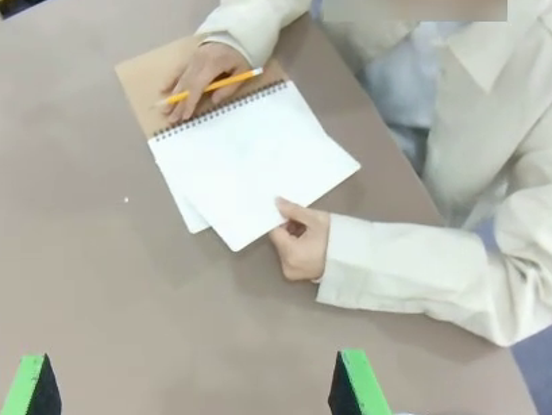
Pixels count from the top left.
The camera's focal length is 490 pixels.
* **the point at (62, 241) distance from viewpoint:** 556 mm
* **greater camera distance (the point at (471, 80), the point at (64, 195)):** the point at (64, 195)
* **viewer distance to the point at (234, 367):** 514 mm
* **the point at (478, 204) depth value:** 630 mm
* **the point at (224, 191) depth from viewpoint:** 589 mm
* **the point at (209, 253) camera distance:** 560 mm
